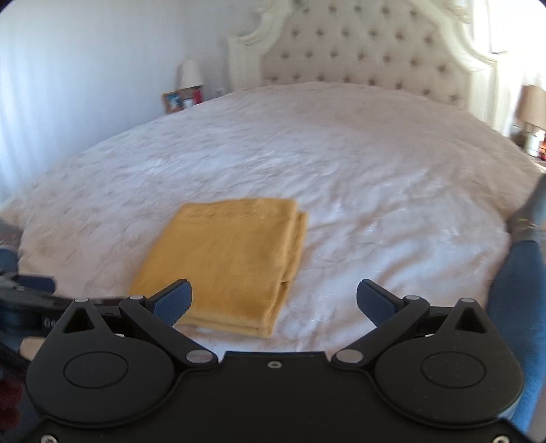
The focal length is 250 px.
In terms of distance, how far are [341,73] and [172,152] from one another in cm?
106.7

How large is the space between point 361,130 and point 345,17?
853 millimetres

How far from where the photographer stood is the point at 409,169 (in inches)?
21.61

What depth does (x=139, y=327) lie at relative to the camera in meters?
0.07

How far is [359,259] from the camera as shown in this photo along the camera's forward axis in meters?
0.33

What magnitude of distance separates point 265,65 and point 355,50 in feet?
1.93

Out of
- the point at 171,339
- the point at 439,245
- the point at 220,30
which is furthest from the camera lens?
the point at 220,30

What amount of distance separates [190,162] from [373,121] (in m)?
0.67

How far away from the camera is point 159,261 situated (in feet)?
1.02

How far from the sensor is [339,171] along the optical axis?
560 millimetres

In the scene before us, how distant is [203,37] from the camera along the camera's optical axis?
1.51 meters

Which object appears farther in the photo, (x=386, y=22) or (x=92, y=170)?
(x=386, y=22)

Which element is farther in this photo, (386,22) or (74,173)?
(386,22)

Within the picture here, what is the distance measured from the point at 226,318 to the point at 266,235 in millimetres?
132

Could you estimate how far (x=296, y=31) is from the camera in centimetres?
118.5

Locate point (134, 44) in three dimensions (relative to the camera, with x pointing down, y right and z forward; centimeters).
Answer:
(-129.3, -102.9, 126.1)

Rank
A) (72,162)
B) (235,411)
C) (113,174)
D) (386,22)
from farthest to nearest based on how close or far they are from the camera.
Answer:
(386,22) > (72,162) > (113,174) > (235,411)

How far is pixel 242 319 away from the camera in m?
0.24

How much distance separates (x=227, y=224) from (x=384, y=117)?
815mm

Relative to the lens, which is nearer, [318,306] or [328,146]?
[318,306]

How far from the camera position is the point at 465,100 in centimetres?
95.1

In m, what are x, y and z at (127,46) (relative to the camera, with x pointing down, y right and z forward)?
(-1.256, -1.060, 1.220)

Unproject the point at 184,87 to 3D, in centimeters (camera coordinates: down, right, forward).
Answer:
(-100.9, -68.5, 158.9)
